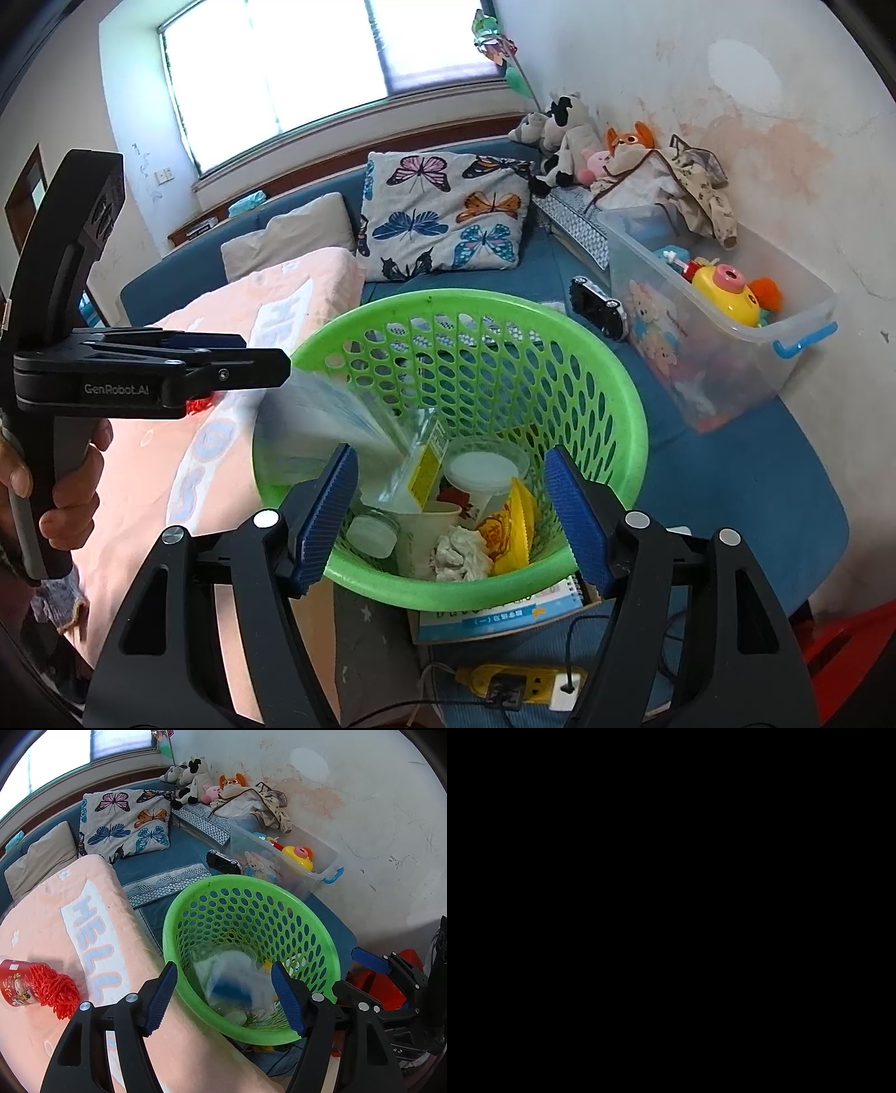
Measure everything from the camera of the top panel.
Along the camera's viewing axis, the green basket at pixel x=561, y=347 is 28.9 cm out.
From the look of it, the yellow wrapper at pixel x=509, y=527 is 26.2 cm from the camera.
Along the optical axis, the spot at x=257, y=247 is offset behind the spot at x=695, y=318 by 72.8 cm.
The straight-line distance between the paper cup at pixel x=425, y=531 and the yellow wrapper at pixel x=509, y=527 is 7.9 cm.
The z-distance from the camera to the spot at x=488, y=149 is 109.9 cm.
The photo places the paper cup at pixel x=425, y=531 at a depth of 28.7 cm.
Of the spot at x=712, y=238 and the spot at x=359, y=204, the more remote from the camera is the spot at x=359, y=204.
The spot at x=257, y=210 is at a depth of 121.3 cm.
